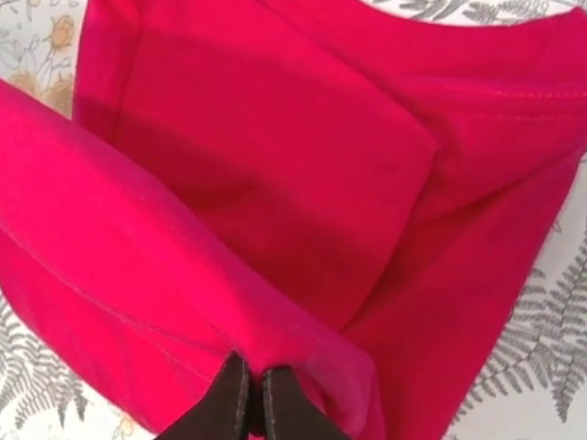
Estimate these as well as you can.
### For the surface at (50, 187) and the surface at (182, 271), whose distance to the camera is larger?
Measured from the camera, the farther of the surface at (50, 187) and the surface at (182, 271) is the surface at (50, 187).

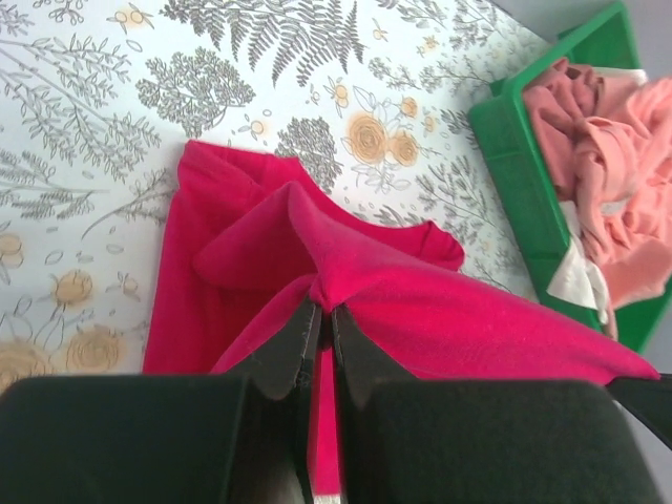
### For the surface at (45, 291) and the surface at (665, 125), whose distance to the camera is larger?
Measured from the camera, the farther of the surface at (45, 291) and the surface at (665, 125) is the surface at (665, 125).

